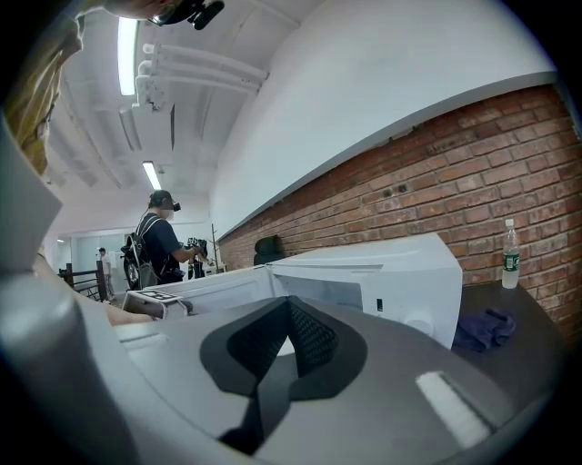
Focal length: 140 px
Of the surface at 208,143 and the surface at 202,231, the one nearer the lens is the surface at 208,143.
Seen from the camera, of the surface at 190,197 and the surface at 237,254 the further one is the surface at 190,197.
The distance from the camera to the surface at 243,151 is 1.47 meters.
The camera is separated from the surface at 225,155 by 2.20 meters.
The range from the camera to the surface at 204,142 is 2.05 meters.
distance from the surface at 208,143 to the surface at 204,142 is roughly 0.10 meters
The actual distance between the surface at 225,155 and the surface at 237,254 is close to 1.83 meters.
